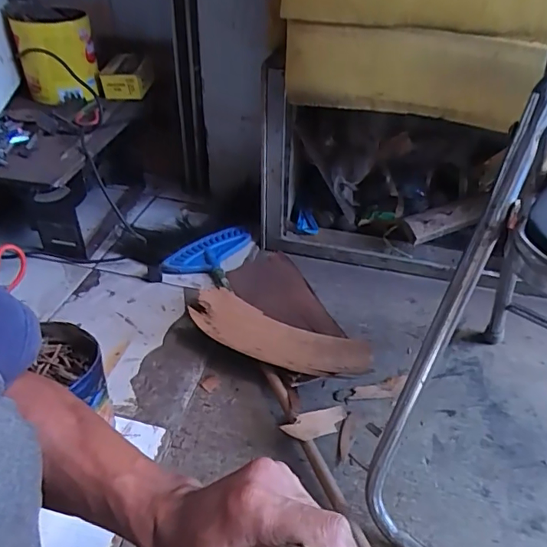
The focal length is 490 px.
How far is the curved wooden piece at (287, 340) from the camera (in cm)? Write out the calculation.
Opposite edges: (188, 305), (367, 372)
True size: about 32.2 cm
Size in pixels = sqrt((367 - 188)^2 + (372 - 305)^2) = 191 px
Depth = focal length * true size / size in pixels = 490 * 32.2 / 191 = 82.6 cm
